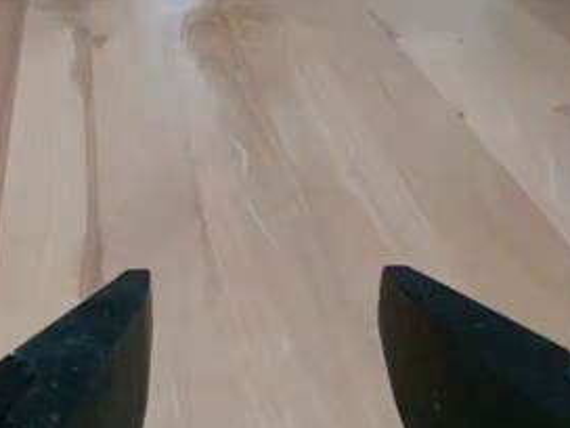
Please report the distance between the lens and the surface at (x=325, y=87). 15.0 in.
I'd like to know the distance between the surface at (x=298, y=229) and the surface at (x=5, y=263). 5.0 in.
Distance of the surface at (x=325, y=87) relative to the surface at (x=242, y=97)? 1.9 in.
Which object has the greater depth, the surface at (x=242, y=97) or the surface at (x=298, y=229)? The surface at (x=242, y=97).
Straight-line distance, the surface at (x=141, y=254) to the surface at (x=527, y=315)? 5.9 in.
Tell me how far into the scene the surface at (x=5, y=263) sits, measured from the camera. 11.0 in.
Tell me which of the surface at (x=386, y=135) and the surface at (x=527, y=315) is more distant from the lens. The surface at (x=386, y=135).
